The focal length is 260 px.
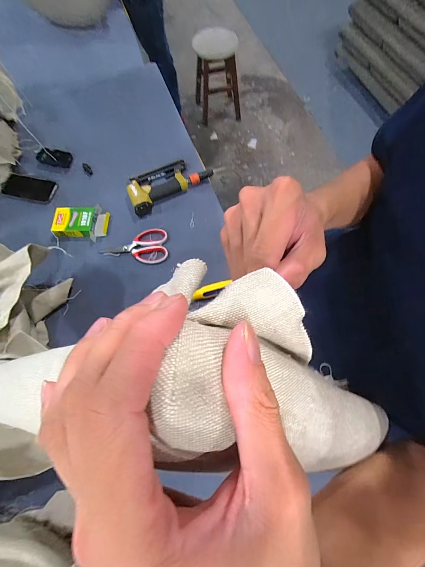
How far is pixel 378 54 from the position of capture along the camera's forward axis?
4.698 ft

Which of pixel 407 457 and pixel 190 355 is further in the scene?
pixel 407 457

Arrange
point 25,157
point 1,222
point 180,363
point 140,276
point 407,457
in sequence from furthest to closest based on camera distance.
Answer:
point 25,157, point 1,222, point 140,276, point 407,457, point 180,363

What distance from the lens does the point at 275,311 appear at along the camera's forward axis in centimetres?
13.1

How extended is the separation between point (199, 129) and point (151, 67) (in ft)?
3.004

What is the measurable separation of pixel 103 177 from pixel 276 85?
5.766ft

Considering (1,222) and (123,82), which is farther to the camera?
(123,82)

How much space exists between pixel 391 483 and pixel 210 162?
1.973 meters

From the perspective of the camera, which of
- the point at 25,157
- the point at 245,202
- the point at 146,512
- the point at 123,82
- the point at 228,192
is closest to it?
the point at 146,512

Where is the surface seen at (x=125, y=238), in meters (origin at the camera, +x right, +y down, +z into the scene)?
(-0.247, -0.129, 0.752)

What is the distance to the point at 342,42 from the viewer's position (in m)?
1.668

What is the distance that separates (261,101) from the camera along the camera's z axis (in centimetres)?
186.3

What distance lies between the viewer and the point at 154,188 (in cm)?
79.5

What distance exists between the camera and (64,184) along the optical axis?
0.842 metres

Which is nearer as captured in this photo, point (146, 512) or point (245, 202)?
point (146, 512)

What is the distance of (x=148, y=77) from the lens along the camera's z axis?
1027 millimetres

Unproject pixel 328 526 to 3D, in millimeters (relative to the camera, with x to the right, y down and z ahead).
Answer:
(67, 140, 152)

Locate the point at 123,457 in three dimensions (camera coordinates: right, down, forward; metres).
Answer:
(-0.025, 0.049, 0.074)

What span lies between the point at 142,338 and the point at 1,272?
606mm

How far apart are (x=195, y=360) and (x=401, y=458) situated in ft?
0.830

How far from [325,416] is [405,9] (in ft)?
6.604

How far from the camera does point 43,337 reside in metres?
0.645

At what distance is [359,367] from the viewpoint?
0.306 meters
